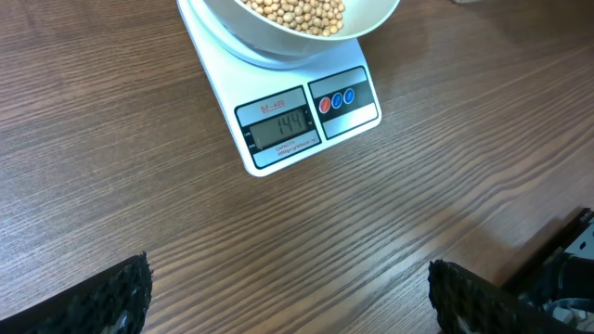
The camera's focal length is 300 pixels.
Straight-line range from the fingertips to the scale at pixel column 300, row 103: 195 mm.
Looking down the gripper's axis, the fingertips are behind the bowl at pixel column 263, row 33 by 138 mm.
To point right at the bowl, I need to shift 21 mm left and 65 mm up.
